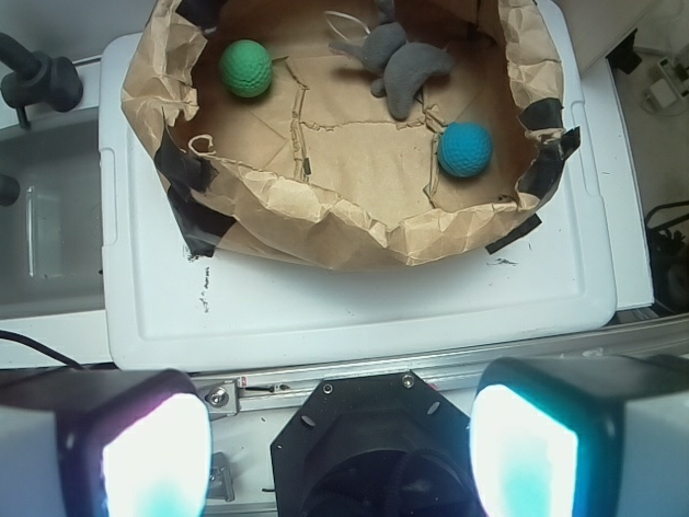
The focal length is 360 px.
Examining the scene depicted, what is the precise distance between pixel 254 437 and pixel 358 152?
9.46 inches

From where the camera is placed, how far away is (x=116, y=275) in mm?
280

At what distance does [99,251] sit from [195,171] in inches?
6.55

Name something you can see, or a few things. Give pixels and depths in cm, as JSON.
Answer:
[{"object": "blue-teal dimpled ball", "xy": [466, 149], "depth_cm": 26.7}, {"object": "green ball", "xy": [248, 69], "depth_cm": 26.2}, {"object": "white lid", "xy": [356, 303], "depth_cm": 28.4}, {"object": "grey plush toy", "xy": [402, 61], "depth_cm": 26.4}]

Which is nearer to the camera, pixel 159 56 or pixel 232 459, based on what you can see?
pixel 159 56

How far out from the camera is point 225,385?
0.895 ft

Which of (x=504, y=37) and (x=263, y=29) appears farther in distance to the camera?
(x=263, y=29)

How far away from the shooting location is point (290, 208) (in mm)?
184

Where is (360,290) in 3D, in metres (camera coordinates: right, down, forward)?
(0.013, 0.025, 0.285)

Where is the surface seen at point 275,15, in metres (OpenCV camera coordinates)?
(-0.054, -0.194, 0.278)

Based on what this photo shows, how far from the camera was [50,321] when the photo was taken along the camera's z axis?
0.28m

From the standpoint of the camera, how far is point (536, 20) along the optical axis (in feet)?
0.64

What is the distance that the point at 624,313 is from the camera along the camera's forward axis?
0.29 m

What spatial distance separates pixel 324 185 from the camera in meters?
0.29

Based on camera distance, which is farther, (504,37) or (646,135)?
(646,135)

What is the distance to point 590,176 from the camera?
299mm

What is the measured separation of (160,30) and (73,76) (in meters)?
0.17

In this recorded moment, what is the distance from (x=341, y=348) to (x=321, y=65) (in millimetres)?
233
